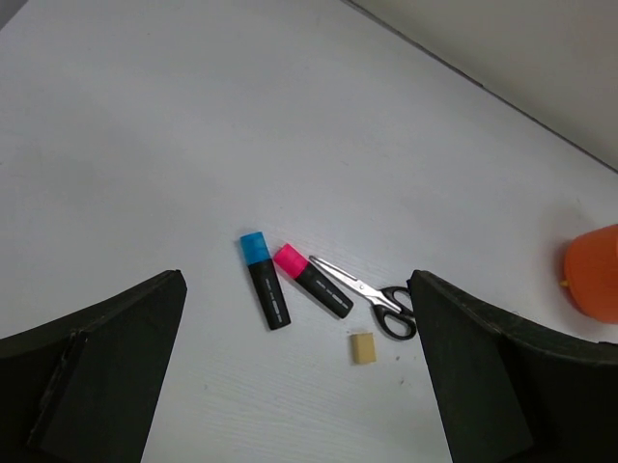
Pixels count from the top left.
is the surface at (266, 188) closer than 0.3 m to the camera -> No.
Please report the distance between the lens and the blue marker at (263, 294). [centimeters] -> 39.4 cm.
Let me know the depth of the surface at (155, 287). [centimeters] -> 12.3 cm.
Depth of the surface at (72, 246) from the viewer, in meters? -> 0.352 m.
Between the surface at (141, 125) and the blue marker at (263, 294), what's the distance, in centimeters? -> 22.6 cm.
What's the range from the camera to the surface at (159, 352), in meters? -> 0.125 m.
